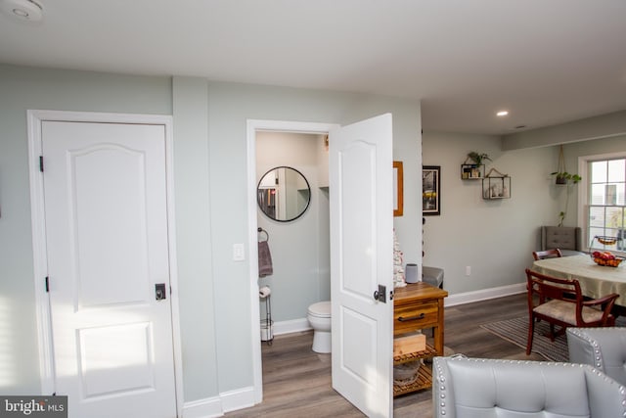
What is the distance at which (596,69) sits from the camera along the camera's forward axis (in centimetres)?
229

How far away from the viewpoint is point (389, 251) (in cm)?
208

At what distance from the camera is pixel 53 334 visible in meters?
2.13

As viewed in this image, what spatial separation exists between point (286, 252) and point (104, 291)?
1943 millimetres

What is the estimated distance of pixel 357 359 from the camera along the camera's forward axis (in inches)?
93.9

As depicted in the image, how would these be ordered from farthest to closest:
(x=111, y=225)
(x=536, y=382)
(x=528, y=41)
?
(x=111, y=225) → (x=528, y=41) → (x=536, y=382)

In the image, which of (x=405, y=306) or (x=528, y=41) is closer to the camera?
(x=528, y=41)

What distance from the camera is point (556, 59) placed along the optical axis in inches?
82.0

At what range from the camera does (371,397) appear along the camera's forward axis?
7.41ft

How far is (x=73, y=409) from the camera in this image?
2.18 metres

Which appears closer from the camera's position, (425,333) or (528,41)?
(528,41)

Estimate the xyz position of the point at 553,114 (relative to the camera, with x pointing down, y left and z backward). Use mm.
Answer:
(-1063, -2690, -3602)

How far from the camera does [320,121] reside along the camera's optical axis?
2.65 meters

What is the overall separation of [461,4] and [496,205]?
427 cm

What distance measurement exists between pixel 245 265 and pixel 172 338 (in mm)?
717

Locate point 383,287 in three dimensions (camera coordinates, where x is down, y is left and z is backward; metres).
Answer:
(0.51, -0.47, -2.11)

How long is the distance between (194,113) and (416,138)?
1.92 meters

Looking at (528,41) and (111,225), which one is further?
(111,225)

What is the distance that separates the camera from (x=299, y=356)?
3223 millimetres

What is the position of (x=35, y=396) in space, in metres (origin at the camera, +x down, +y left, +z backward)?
(1.22, 1.81, -2.10)

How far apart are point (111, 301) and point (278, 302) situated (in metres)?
1.90

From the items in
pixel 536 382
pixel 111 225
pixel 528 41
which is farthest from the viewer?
pixel 111 225

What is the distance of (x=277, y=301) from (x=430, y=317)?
184cm
